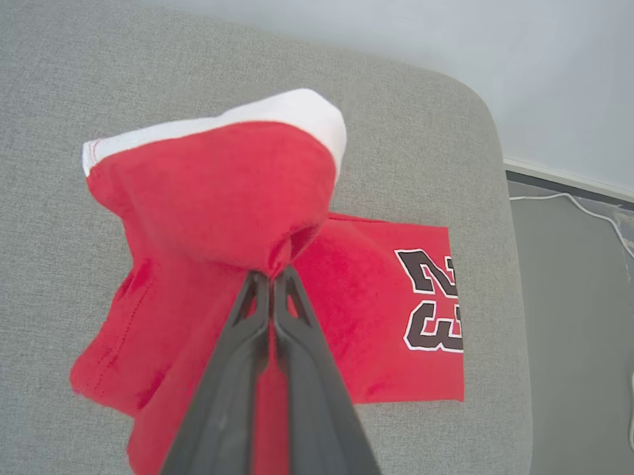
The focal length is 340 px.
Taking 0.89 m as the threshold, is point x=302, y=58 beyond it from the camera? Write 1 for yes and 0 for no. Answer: 0
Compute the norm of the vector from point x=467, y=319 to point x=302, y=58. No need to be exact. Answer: They're about 31 cm apart.
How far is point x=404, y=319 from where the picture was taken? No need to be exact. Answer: I'd say 28 cm.
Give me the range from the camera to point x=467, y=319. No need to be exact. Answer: It's roughly 34 cm from the lens.
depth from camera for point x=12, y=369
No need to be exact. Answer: Somewhere near 21 cm.
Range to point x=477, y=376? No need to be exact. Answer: Point x=477, y=376 sits about 33 cm away.
